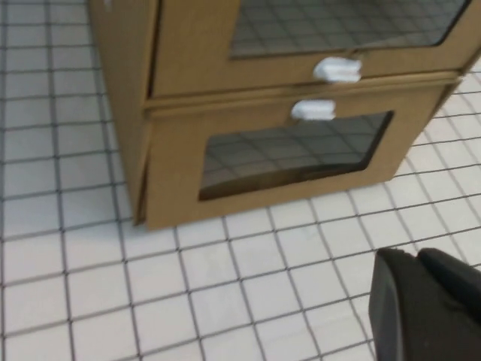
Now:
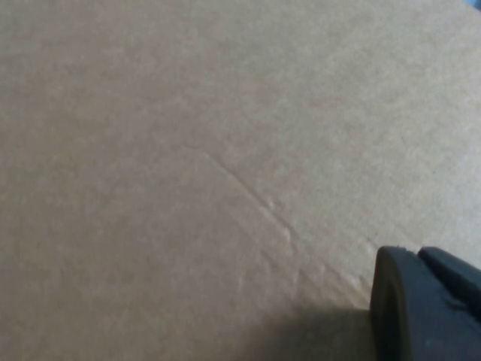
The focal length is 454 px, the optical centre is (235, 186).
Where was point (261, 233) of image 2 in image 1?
out of view
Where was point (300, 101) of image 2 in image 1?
out of view
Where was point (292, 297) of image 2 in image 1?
out of view
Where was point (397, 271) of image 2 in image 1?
on the gripper
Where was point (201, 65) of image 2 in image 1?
out of view
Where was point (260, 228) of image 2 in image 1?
out of view
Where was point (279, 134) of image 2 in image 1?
out of view
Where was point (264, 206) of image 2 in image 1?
out of view
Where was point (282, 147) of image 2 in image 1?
out of view
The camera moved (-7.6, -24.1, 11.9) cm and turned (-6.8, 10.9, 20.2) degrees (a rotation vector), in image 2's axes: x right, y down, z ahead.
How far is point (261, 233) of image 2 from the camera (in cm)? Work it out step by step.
Same point in image 1: out of view, so can't triangulate
Estimated depth: about 13.1 cm
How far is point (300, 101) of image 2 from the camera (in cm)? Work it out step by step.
Same point in image 1: out of view, so can't triangulate
Estimated depth: about 16.7 cm
